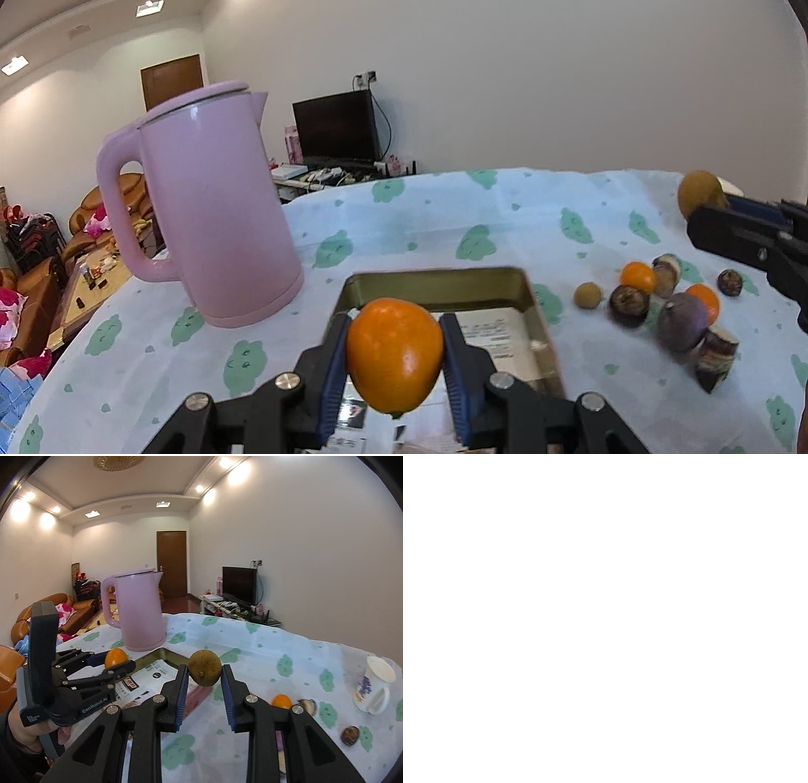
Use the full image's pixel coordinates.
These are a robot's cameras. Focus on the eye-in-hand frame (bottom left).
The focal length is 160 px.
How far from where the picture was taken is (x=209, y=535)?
2.762 meters

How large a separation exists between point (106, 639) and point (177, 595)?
4.161 m

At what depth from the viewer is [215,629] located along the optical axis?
1.499 ft

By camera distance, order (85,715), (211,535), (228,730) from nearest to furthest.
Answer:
(85,715)
(228,730)
(211,535)

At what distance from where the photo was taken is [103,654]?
191mm

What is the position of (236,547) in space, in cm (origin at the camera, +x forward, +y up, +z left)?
(203.1, 121.2, -48.5)

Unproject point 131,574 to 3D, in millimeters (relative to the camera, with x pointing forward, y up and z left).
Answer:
(344, 140, 182)

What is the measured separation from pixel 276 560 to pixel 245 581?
1.642 feet

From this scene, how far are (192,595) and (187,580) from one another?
537 millimetres

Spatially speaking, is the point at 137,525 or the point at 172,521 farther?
the point at 172,521

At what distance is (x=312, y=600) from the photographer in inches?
43.69

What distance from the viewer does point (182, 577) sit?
4.338 meters

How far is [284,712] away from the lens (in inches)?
2.61

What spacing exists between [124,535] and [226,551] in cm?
305.9

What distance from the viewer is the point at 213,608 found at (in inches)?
89.51

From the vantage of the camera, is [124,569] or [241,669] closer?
[241,669]

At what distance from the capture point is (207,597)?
7.976 feet
